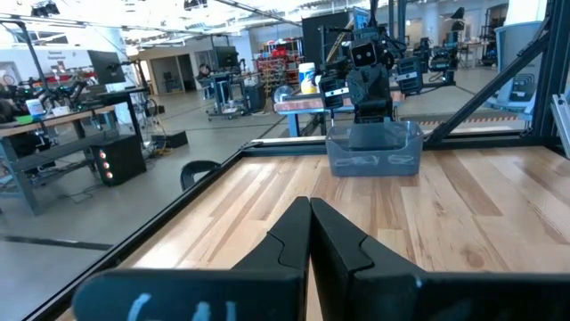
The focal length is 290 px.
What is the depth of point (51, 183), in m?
3.81
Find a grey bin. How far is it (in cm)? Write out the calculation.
Pixel: (385, 160)
Edge pixels: (327, 151), (421, 147)
Apparent span = √((421 - 327)² + (151 - 147)²) = 94 px
Actual span ≈ 18.6 cm
Depth = focal length × actual span / apparent span = 290 × 18.6 / 94 = 57.4 cm
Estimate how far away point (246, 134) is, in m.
4.56
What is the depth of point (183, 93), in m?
5.45
